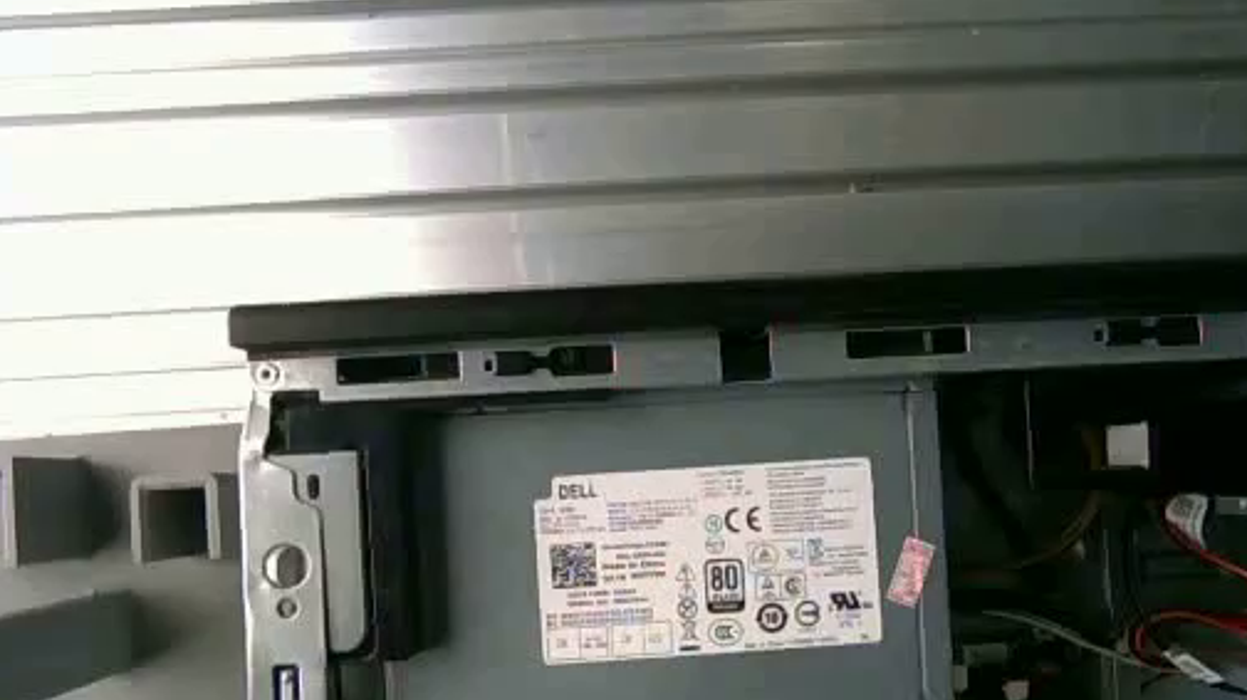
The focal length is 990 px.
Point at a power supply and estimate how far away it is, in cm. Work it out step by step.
Pixel: (664, 565)
Edges: (430, 578), (900, 555)
Apparent size = √((900 − 430)² + (578 − 555)²) = 471 px
True size ≈ 10.6 cm
Depth = focal length × true size ÷ apparent size = 990 × 10.6 ÷ 471 = 22.3 cm
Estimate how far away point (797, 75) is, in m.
0.386
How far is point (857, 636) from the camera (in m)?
0.223
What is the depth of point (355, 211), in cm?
38.0
